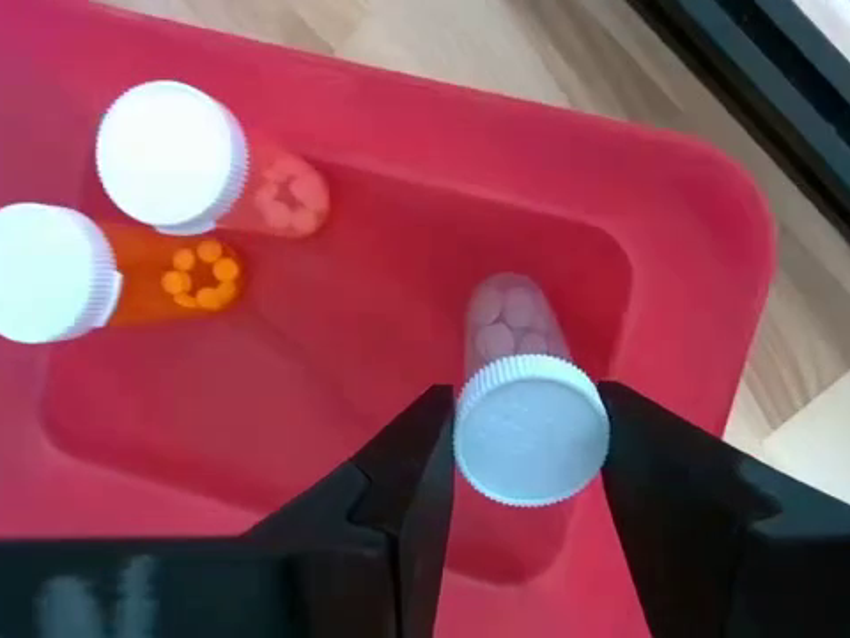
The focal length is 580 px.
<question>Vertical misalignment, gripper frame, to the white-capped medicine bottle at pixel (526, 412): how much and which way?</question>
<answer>up 0.008 m</answer>
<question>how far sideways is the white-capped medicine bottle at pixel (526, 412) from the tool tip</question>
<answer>left 0.003 m</answer>
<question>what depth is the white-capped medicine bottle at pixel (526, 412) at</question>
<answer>approx. 0.094 m</answer>
